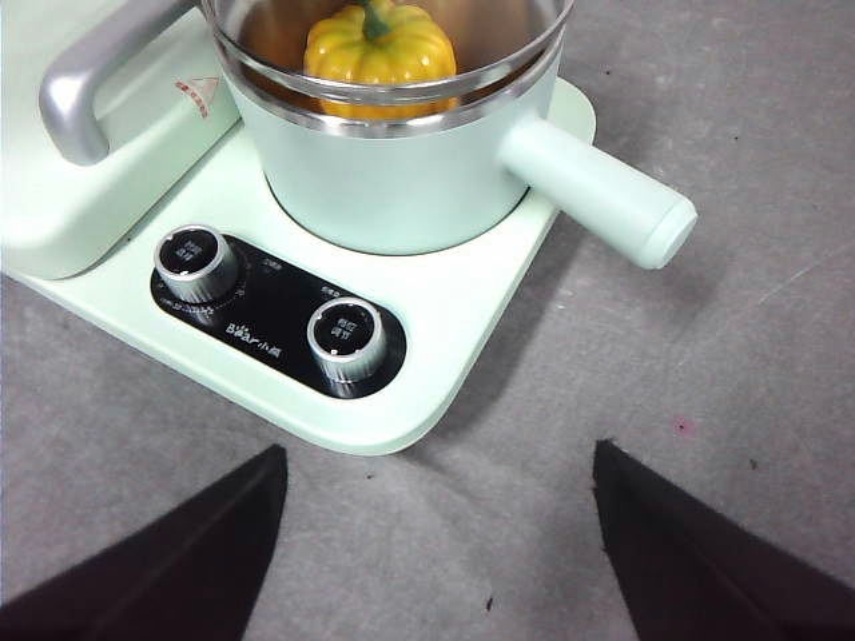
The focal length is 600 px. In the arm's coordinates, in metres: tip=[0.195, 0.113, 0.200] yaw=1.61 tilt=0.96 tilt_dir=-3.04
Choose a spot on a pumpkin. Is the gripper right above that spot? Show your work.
Pumpkin: at (380, 48)
Going straight down, the gripper lands at: (467, 606)
Offset right in the image ≈ -0.036 m
Offset up in the image ≈ 0.237 m
Image right, in the arm's axes = (cos(yaw), sin(yaw)) = (cos(1.61), sin(1.61)) = (-0.039, 0.999)
Image up, in the arm's axes = (-sin(yaw), cos(yaw)) = (-0.999, -0.039)
Move = offset right * image right + offset up * image up = -0.036 * (-0.039, 0.999) + 0.237 * (-0.999, -0.039) = (-0.235, -0.045) m
Target = tip + move = (0.195, 0.113) + (-0.235, -0.045) = (-0.040, 0.068) m
Distance to move = sqrt((-0.235)^2 + (-0.045)^2) = 0.239 m
Lined up (within 0.02 m)? 0.239 >= 0.02, so no
